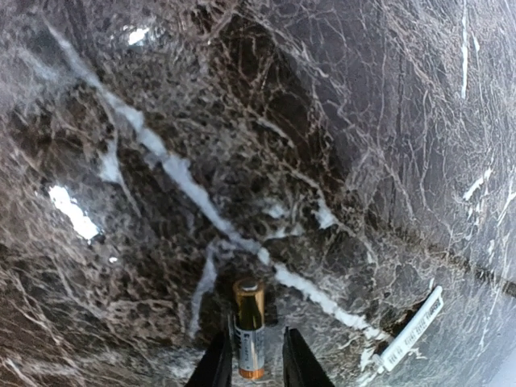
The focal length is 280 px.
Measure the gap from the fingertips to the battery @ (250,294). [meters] about 0.025 m
